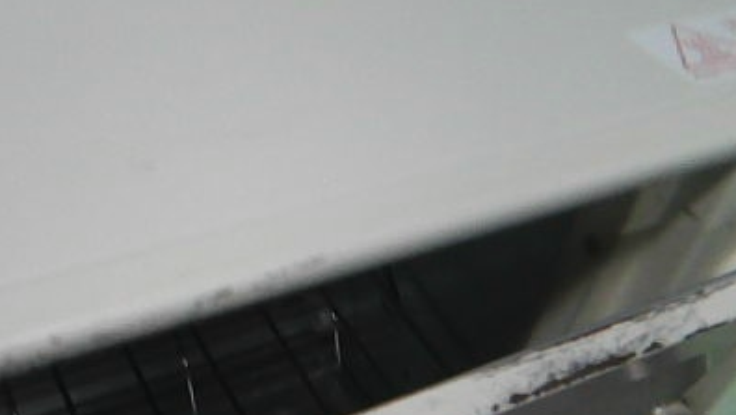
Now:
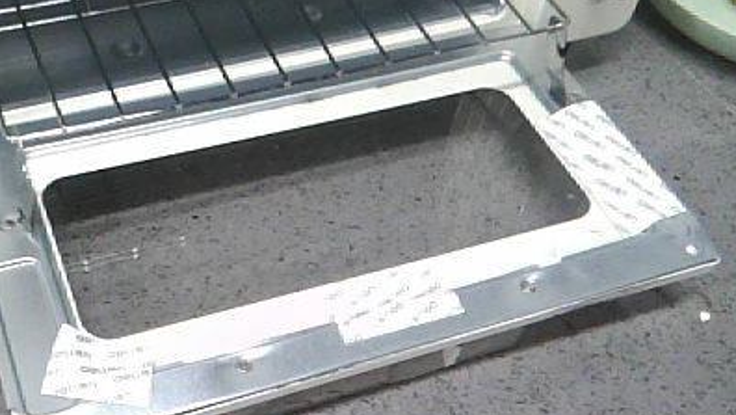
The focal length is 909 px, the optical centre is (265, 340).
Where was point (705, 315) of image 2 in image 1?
out of view
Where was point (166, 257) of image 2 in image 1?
out of view
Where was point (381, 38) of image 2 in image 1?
out of view
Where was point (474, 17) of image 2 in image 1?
out of view
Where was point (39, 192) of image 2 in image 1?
out of view
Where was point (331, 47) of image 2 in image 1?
out of view
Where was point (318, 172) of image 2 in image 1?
out of view
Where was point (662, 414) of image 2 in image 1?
out of view
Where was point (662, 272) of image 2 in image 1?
out of view
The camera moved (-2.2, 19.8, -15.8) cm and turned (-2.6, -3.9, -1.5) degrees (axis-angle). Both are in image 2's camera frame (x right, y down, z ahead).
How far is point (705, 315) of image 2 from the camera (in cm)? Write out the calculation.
In image 1: out of view, so can't triangulate
Depth ≈ 39.6 cm
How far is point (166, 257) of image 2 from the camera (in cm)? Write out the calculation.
In image 1: out of view, so can't triangulate
Depth ≈ 40.8 cm
